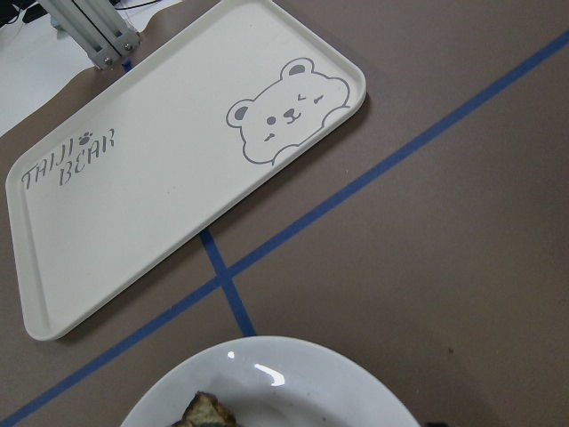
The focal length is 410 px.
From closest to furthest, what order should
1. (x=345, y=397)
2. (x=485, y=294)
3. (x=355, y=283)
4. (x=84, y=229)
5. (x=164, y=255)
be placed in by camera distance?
(x=345, y=397) < (x=485, y=294) < (x=355, y=283) < (x=164, y=255) < (x=84, y=229)

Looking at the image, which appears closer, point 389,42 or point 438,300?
point 438,300

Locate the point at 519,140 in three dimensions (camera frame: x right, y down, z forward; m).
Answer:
(0.171, -0.052, 0.298)

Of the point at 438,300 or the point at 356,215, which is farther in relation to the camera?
the point at 356,215

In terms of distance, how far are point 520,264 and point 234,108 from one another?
0.962 feet

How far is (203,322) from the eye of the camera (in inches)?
12.67

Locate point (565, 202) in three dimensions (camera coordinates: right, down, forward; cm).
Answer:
(18.4, -0.6, 26.8)

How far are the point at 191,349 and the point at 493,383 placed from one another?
0.208 meters

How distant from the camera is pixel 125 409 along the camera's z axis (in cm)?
31.1

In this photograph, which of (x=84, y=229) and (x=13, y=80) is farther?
(x=13, y=80)

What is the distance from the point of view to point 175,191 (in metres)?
0.396

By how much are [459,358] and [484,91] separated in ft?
0.685

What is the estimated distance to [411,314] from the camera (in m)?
0.270

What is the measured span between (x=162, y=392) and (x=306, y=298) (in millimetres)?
115

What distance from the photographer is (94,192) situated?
1.439 ft

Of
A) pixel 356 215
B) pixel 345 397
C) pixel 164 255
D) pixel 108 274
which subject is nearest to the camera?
pixel 345 397

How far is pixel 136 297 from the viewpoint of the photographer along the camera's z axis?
1.169 ft

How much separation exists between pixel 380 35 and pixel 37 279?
1.359ft

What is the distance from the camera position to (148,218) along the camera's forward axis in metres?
0.392

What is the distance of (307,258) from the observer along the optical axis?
1.035ft

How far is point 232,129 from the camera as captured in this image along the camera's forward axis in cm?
40.8

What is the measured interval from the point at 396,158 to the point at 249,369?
193 millimetres

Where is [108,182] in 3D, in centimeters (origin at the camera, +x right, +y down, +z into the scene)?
(-18.9, -3.1, 43.8)
